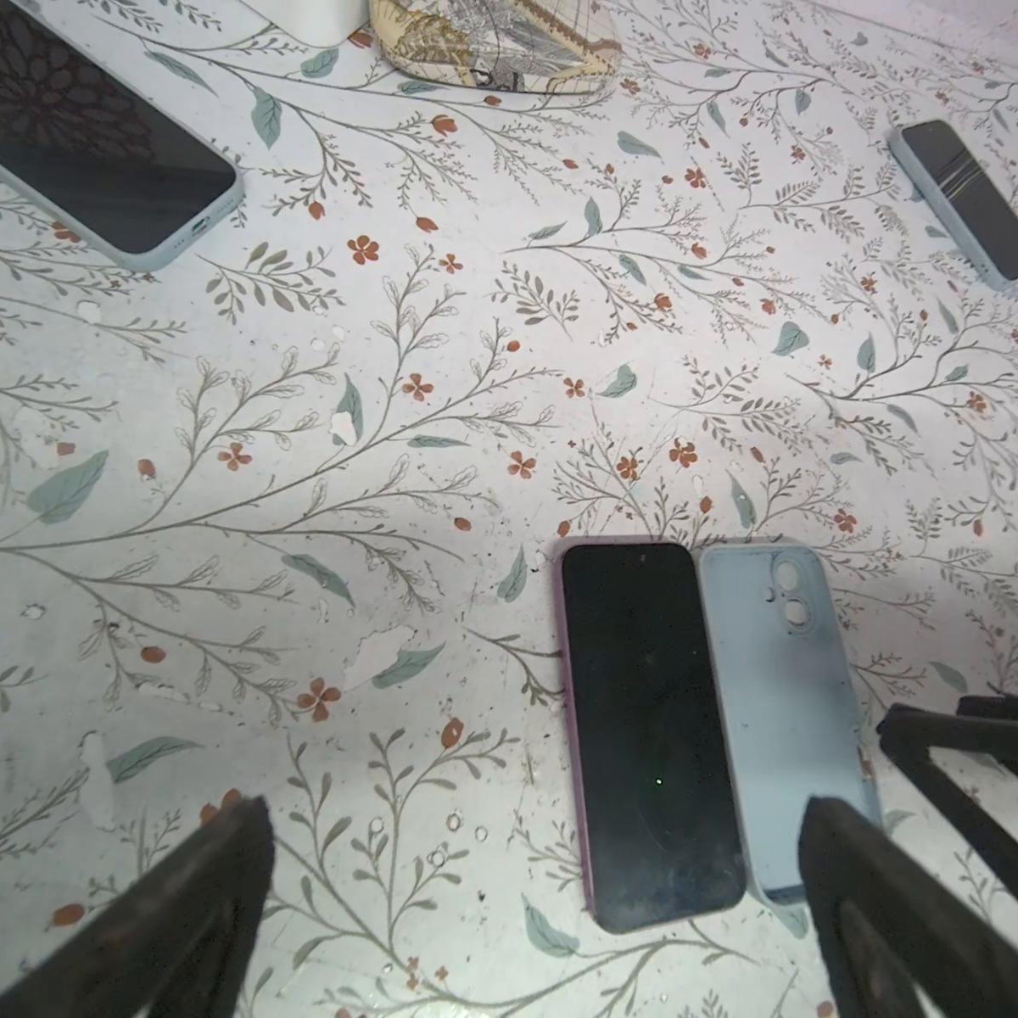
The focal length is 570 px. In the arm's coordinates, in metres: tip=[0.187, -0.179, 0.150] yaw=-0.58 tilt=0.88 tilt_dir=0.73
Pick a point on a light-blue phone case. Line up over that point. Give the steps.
Light-blue phone case: pixel (791, 708)
Where the gripper would land: (439, 777)
Error right in the picture ≈ 0.167 m
Error up in the picture ≈ 0.024 m
Picture right, in the arm's axes = (cos(yaw), sin(yaw)) = (cos(-0.58), sin(-0.58)) = (0.836, -0.548)
Picture up, in the arm's axes = (-sin(yaw), cos(yaw)) = (0.548, 0.836)
Move = error right × picture right + error up × picture up = 0.167 × (0.836, -0.548) + 0.024 × (0.548, 0.836) = (0.153, -0.071) m
New position = tip + move = (0.187, -0.179) + (0.153, -0.071) = (0.340, -0.250) m
Length of the move = √(0.153² + (-0.071)²) = 0.169 m
Lined up already (within 0.02 m)? 0.169 ≥ 0.02, so no
